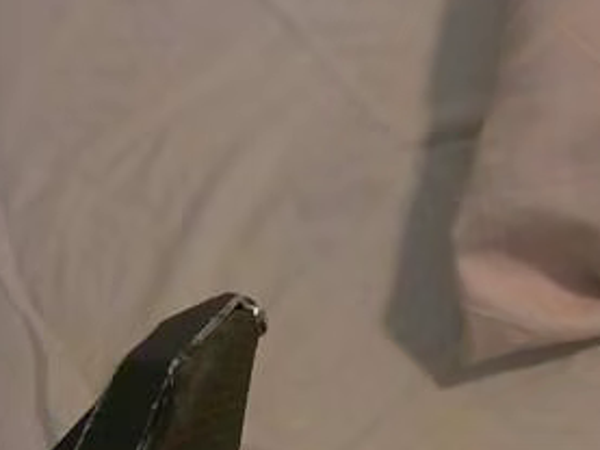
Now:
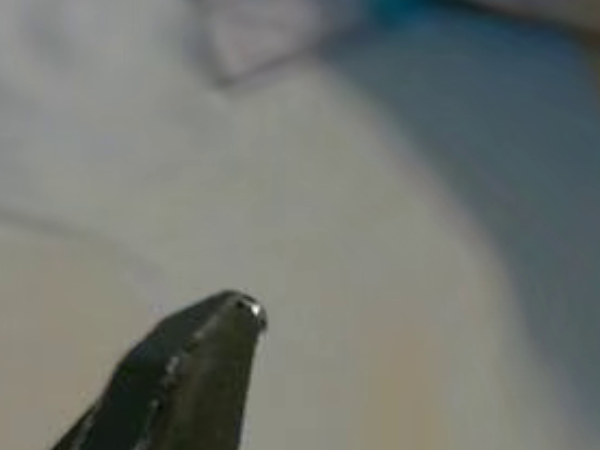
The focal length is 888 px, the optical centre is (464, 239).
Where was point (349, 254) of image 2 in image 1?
out of view
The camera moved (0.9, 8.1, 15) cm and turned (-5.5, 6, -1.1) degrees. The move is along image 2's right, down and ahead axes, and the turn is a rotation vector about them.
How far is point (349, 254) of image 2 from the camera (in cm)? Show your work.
Same point in image 1: out of view, so can't triangulate
Depth ≈ 31.2 cm
